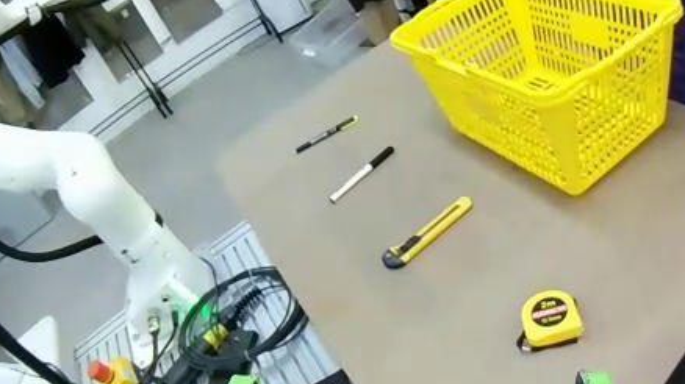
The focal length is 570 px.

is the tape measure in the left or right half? Right
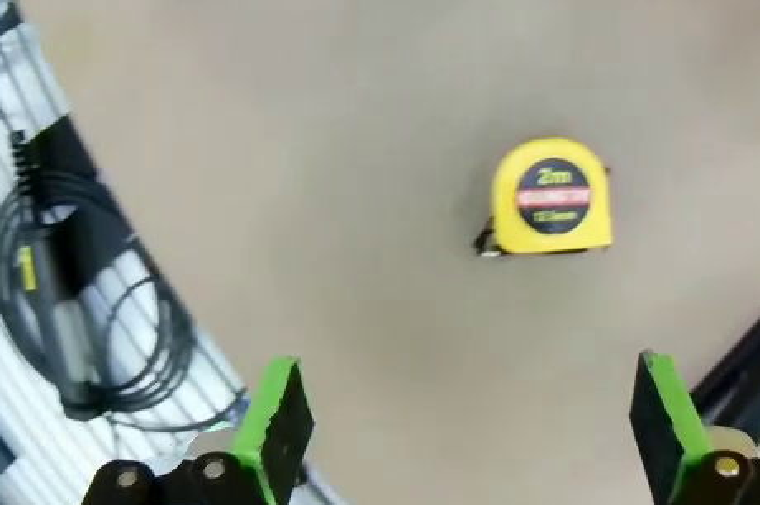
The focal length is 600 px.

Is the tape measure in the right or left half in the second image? Right
